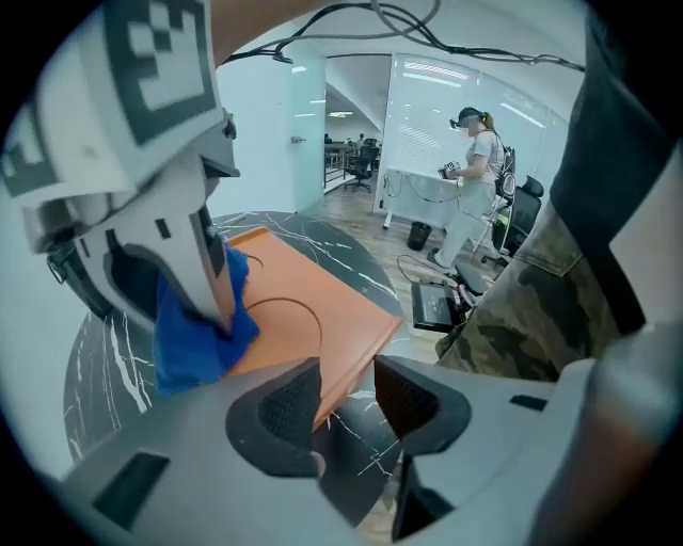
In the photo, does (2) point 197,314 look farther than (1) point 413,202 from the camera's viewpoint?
No

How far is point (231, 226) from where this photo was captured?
41.6cm

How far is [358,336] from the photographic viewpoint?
12.4cm

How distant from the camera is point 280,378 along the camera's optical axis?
0.08 m

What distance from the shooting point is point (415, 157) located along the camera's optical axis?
1642 millimetres

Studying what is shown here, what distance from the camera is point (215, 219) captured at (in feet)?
1.52

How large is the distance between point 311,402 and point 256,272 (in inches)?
5.51

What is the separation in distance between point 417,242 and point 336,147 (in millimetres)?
3192

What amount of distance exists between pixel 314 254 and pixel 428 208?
210.4 centimetres

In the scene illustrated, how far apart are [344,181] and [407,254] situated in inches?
111.29

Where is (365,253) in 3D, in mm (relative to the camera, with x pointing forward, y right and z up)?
(338, 45, 48)

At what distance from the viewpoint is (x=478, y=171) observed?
34.28 inches

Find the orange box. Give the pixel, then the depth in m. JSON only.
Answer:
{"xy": [320, 315], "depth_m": 0.135}

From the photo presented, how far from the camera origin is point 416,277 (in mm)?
1370

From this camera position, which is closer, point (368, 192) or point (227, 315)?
point (227, 315)

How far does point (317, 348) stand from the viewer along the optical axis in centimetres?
12.6

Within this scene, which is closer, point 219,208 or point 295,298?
point 295,298

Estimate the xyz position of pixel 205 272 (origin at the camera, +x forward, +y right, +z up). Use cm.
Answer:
(6.5, -6.8, 0.2)
